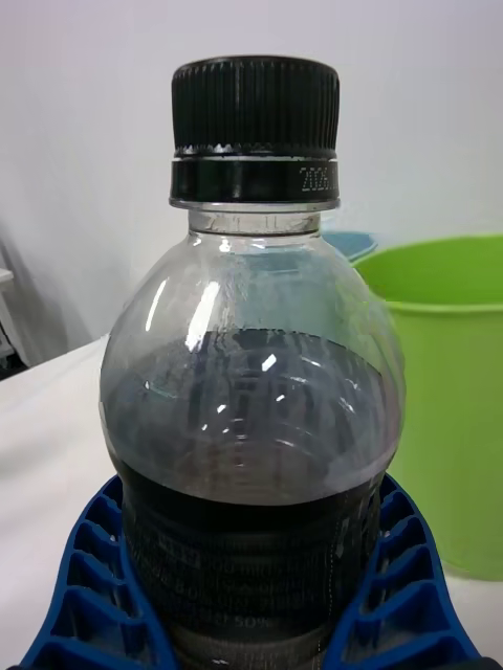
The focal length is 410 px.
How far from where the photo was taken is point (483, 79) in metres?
0.34

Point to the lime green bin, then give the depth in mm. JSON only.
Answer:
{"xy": [446, 409], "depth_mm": 244}

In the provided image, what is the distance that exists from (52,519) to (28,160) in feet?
3.67

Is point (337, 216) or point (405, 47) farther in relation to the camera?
point (337, 216)

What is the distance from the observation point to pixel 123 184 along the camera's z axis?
0.84m

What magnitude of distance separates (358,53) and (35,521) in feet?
1.95

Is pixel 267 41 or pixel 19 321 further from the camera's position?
pixel 19 321

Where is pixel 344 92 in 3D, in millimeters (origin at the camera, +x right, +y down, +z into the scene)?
(101, -256, 424)

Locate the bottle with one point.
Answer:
(257, 419)

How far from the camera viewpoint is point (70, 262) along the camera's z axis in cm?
129.1

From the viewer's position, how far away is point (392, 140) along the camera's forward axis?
0.41 m

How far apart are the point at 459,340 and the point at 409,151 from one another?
10.39 inches

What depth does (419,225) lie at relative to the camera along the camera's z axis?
42.5cm

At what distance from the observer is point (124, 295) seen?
108.9 centimetres

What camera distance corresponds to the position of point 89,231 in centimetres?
107.9

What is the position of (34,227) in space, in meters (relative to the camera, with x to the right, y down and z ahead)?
(-0.742, -0.386, 1.424)

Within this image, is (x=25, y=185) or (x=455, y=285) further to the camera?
(x=25, y=185)

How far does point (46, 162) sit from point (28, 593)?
1.06 meters

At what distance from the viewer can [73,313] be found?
1.50 meters
